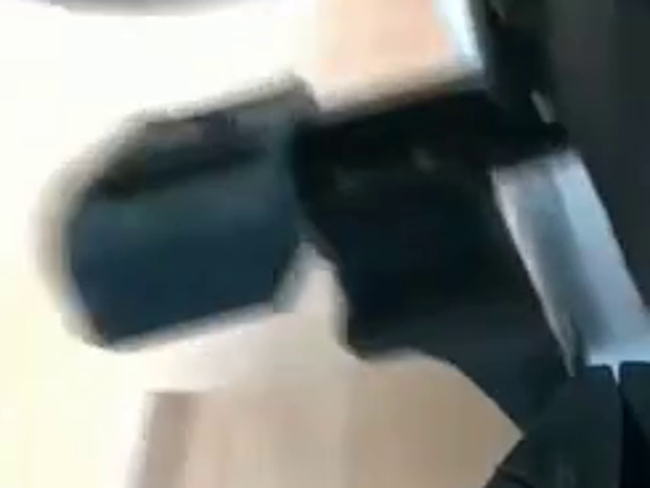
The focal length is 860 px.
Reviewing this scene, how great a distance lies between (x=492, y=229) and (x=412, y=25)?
133mm

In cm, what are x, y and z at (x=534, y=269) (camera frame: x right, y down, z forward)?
(3.2, 0.4, 13.1)

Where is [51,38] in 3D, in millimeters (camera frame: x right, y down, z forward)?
(-74, -58, 266)

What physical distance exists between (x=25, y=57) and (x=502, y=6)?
0.602 feet

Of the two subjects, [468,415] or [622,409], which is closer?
[622,409]

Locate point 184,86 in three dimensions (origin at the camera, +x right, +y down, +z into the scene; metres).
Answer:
(-0.036, -0.043, 0.249)

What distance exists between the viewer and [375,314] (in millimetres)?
135

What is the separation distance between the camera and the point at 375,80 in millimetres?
239

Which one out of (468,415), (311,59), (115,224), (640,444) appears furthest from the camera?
(311,59)

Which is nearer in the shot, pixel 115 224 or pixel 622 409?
pixel 622 409

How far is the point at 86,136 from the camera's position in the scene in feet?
0.80

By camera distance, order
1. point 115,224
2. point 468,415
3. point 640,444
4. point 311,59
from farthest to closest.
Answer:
1. point 311,59
2. point 468,415
3. point 115,224
4. point 640,444

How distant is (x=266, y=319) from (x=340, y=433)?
33 mm

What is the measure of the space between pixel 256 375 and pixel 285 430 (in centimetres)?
1.5

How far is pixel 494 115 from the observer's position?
12.6 centimetres

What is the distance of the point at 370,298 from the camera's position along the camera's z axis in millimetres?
134

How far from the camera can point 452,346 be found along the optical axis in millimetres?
138

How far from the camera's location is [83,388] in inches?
8.08

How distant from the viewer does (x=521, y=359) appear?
0.461 ft

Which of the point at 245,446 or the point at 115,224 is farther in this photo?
the point at 245,446

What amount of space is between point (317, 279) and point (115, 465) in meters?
0.06

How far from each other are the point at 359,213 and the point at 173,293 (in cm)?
2.8

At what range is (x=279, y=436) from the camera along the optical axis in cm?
19.0
